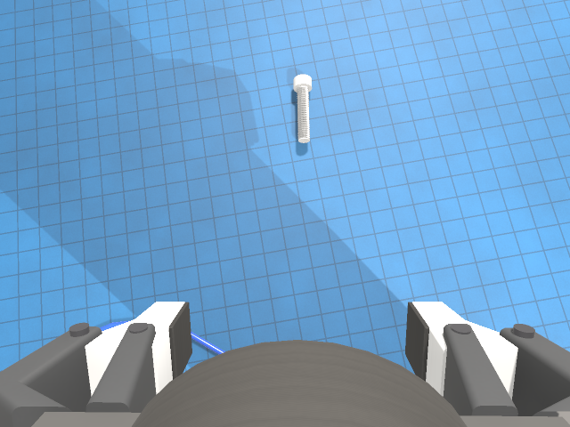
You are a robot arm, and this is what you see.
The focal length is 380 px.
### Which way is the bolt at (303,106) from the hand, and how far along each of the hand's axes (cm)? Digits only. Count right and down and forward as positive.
0, -8, 15

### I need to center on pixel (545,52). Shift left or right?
right

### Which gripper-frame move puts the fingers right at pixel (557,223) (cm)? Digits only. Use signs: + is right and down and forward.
16, 0, 13

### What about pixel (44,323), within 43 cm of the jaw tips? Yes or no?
Yes

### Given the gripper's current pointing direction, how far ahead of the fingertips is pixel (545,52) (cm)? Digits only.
18

